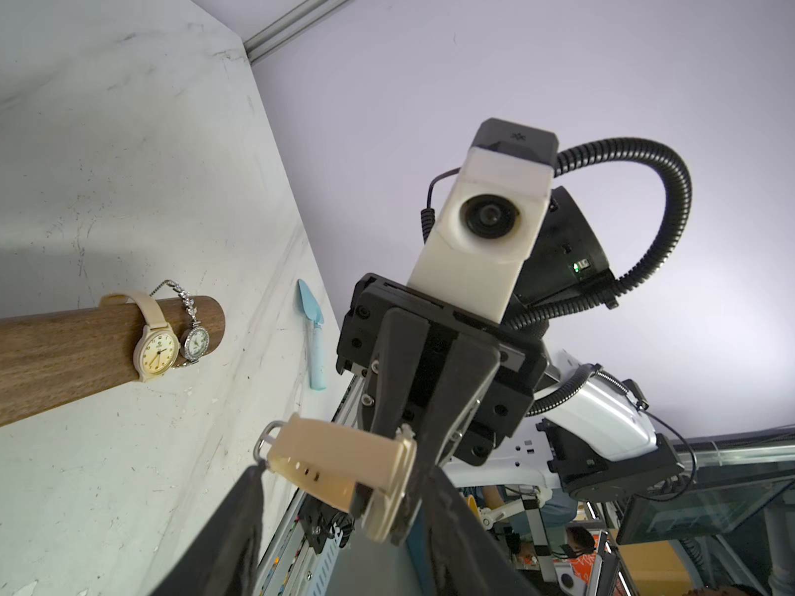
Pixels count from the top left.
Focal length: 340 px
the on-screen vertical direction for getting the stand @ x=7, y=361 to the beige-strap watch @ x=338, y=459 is down
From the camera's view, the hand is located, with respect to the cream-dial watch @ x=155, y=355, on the right.
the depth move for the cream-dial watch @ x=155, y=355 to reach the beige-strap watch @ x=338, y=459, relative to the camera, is closer
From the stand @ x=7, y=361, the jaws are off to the right as seen in the photo.
